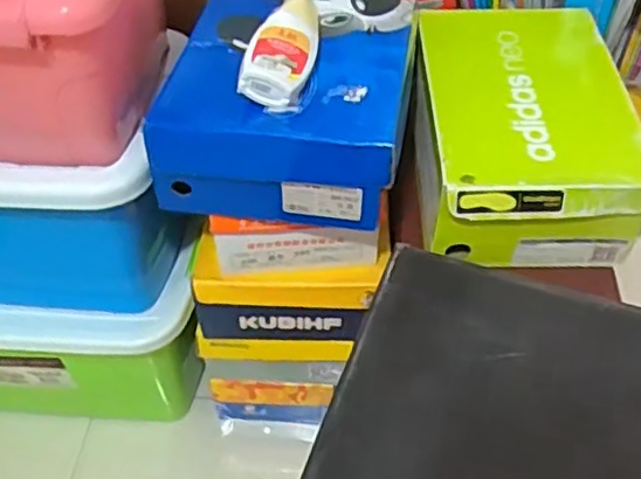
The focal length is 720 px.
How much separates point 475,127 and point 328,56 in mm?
152

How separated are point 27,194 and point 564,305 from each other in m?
0.477

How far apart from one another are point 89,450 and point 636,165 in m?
0.736

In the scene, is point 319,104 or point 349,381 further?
point 319,104

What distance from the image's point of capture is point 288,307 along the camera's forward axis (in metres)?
0.768

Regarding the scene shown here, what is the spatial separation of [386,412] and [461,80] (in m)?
0.488

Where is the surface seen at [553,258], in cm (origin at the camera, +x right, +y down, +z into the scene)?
(22.2, 1.8, 68.4)

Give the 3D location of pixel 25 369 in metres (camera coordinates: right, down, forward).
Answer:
(-0.357, 0.158, 0.870)

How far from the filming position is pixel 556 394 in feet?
1.039

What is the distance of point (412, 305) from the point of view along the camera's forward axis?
0.346 m

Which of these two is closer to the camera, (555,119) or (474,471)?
(474,471)

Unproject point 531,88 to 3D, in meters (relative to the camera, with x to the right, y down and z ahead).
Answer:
(0.210, -0.151, 0.716)

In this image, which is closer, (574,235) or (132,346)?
(574,235)

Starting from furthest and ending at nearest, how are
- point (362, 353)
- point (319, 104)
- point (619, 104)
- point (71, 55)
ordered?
point (619, 104) → point (319, 104) → point (71, 55) → point (362, 353)

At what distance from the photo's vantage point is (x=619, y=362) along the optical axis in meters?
0.323

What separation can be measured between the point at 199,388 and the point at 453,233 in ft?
1.552

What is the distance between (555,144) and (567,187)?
0.201ft

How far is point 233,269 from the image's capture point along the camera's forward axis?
0.717m

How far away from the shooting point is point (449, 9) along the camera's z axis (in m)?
0.820

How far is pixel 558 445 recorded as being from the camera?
300 mm

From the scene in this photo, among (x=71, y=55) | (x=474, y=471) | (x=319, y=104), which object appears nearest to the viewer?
(x=474, y=471)

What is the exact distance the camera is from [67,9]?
53.5cm

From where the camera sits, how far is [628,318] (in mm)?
336
